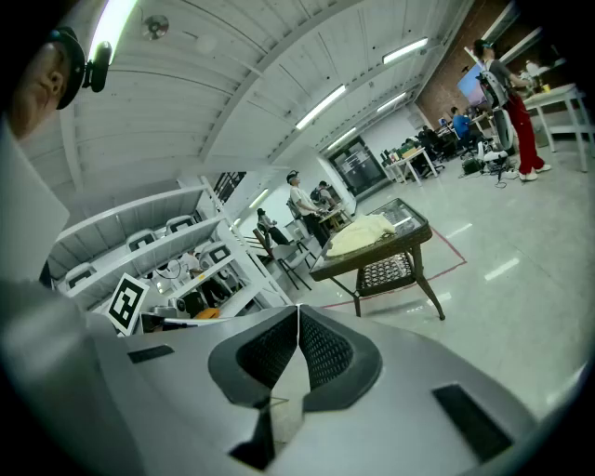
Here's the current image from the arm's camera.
Q1. How far apart are point (175, 166) and point (312, 223) in real space, point to point?
A1. 2.41 meters

Q2. which one is more distant point (220, 274) or point (244, 175)
A2. point (244, 175)

Q3. depth from camera for point (175, 166)
A3. 1.58 meters

Q4. Need the camera-distance difference: point (390, 171) minus point (312, 223).
A4. 2.59 meters

Q5. From this vantage point, how far off is point (362, 117)?
A5. 3.75 meters

Q6. Point (405, 180) — depth?
A6. 3.54 meters

Q7. From point (405, 180), how far is point (390, 171)?
A7. 1.86 meters

Q8. Could you work out the distance between point (244, 175) and point (220, 274)?
A8. 3.84 meters

